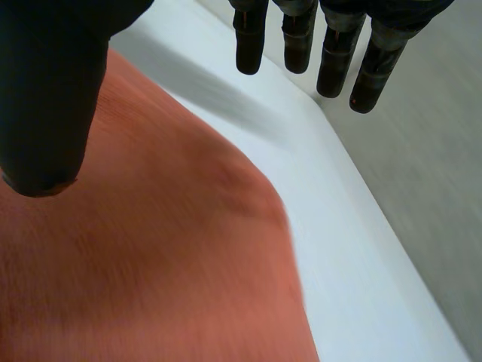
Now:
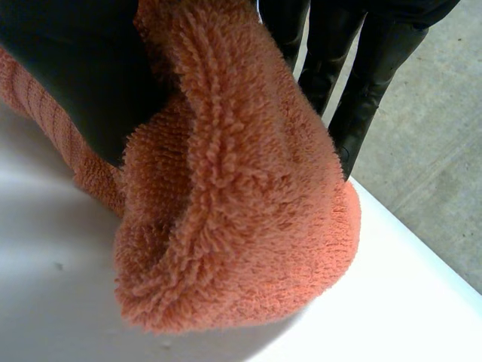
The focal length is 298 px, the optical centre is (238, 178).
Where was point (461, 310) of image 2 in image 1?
out of view
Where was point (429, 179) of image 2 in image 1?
out of view
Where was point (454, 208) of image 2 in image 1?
out of view
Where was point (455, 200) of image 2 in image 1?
out of view
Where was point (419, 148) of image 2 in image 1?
out of view
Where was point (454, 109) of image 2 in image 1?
out of view
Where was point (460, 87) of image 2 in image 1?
out of view
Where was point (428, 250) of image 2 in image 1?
out of view
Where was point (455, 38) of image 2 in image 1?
out of view
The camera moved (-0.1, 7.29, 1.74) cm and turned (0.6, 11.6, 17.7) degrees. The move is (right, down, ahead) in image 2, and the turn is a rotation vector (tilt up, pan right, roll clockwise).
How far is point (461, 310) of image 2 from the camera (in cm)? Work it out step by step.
In image 1: out of view, so can't triangulate
Estimated depth ≈ 32.5 cm
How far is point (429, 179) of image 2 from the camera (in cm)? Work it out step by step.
In image 1: out of view, so can't triangulate
Estimated depth ≈ 55.5 cm
